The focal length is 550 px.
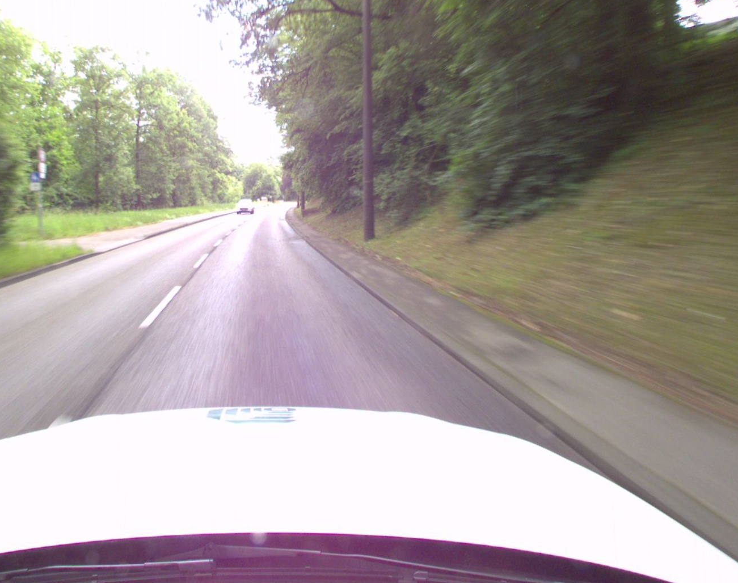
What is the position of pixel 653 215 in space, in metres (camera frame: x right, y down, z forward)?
(3.46, -1.03, 7.91)

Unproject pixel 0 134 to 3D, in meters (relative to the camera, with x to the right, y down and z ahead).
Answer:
(-8.79, -3.59, 11.23)

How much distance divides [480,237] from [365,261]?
2.72 metres

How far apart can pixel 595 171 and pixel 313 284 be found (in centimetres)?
525

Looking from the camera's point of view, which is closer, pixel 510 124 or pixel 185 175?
pixel 510 124

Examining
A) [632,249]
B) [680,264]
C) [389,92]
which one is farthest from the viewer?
[389,92]

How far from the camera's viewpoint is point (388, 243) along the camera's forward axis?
49.3 feet

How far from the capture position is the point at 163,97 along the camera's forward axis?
177 ft

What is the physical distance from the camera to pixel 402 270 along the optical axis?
11.1 meters

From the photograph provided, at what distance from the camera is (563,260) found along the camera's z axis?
8.28 metres

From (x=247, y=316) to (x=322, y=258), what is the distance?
7142 mm

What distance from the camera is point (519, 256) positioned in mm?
9385

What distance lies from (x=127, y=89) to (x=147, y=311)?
114ft

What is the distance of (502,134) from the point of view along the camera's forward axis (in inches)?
456

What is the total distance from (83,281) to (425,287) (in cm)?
645

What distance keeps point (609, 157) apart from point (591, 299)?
4.74 m

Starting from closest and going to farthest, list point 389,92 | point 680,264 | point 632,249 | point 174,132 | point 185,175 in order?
1. point 680,264
2. point 632,249
3. point 389,92
4. point 174,132
5. point 185,175

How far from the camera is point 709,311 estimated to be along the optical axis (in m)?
5.57

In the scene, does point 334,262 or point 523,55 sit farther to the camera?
point 334,262

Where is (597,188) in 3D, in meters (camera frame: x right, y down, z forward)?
(3.49, -1.69, 9.67)

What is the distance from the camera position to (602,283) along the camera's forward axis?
23.5ft

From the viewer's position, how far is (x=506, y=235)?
34.9ft

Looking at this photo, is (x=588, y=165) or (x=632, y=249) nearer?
(x=632, y=249)
